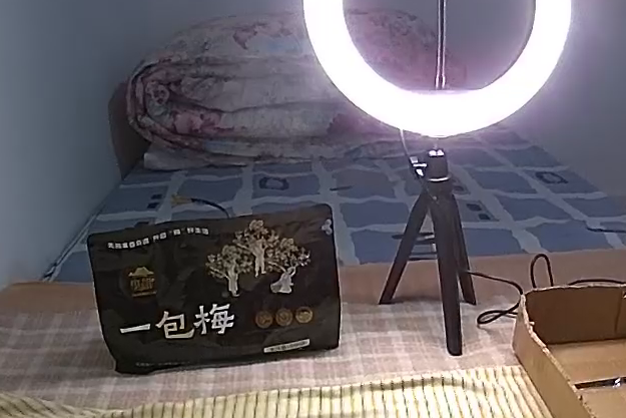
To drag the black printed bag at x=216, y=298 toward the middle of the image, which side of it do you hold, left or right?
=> Right.
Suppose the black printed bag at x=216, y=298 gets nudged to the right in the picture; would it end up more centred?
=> Yes.
